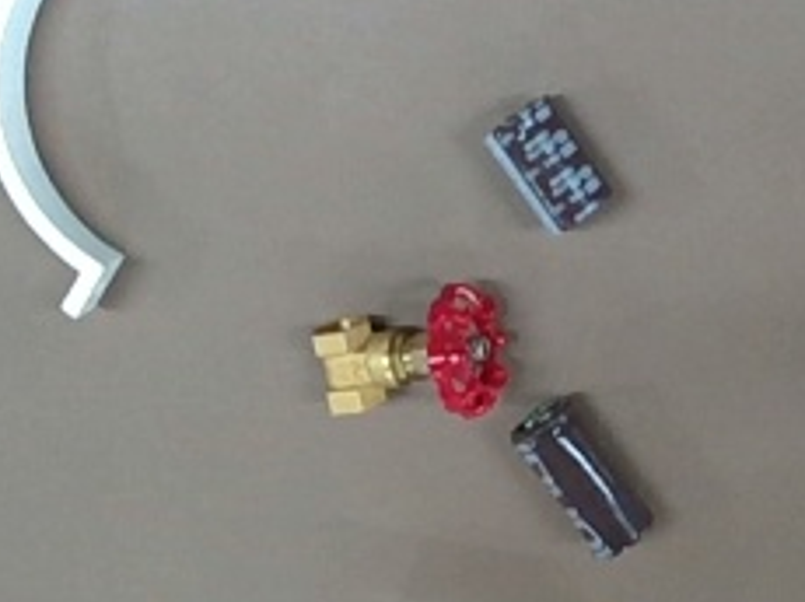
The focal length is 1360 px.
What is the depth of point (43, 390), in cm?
56.9
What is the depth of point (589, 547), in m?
0.57
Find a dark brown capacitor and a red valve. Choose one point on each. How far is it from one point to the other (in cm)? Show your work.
Dark brown capacitor: at (582, 477), depth ~ 53.8 cm
Red valve: at (446, 358), depth ~ 50.5 cm
Offset in the image plane ~ 7.2 cm
Depth offset = 53.8 - 50.5 = 3.3 cm
Distance = sqrt(offset in the image plane**2 + depth offset**2) = sqrt(7.2**2 + 3.3**2) = 7.9 cm
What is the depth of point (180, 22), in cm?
53.4
